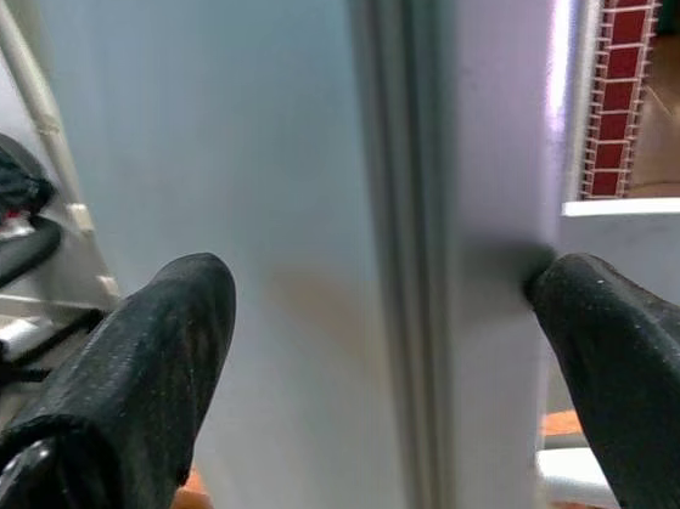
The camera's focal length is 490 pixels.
Given 2in, is the spot at x=361, y=4 nearer the camera than that?
No
The spot at x=520, y=396 further away than the spot at x=375, y=185?
Yes
Distance from camera to the spot at x=462, y=382 minus distance to the spot at x=449, y=63: what is it?
Depth difference is 1.3in.
Checking: how far is the spot at x=383, y=273 from my camera right now?
Around 4.1in.
The spot at x=361, y=216 — depth?
Around 3.9in.
